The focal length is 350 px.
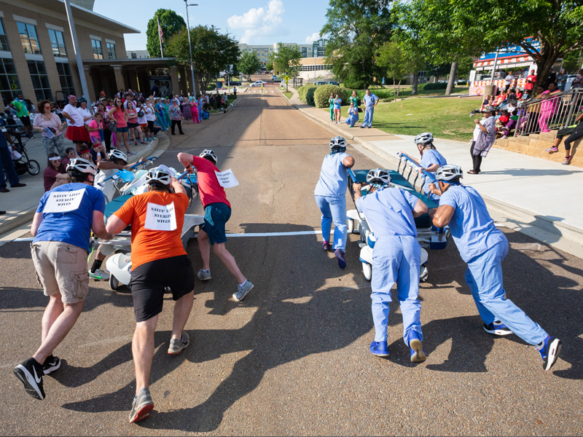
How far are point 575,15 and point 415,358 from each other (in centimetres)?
1277

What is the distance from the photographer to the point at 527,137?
37.7ft

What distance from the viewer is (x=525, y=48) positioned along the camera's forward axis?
13.7 metres

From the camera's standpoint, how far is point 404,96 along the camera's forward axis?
39.6 meters

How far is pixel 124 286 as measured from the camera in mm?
4688

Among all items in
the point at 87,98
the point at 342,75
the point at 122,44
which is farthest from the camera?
the point at 342,75

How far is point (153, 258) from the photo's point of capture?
3127mm

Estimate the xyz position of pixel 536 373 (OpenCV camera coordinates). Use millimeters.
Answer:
(2259, 1433, 3193)

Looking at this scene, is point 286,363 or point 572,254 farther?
point 572,254

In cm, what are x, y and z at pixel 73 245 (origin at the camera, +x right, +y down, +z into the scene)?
(-207, 25, 328)

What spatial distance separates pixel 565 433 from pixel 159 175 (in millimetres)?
4055

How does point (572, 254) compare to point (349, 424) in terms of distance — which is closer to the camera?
point (349, 424)

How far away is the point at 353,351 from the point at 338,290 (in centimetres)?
110

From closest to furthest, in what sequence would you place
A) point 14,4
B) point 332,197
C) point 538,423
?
point 538,423, point 332,197, point 14,4

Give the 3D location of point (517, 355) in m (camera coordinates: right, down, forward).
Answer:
(2.24, 1.35, 3.43)

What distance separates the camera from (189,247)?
5777 mm

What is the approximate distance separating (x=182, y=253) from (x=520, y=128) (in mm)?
13156

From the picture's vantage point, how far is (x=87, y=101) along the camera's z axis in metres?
12.4

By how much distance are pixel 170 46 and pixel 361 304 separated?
137 ft

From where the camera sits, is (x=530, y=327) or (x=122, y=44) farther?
(x=122, y=44)

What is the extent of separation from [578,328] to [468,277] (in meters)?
1.31

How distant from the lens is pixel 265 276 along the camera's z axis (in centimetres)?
493

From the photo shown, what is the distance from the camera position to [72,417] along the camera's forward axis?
9.27 ft
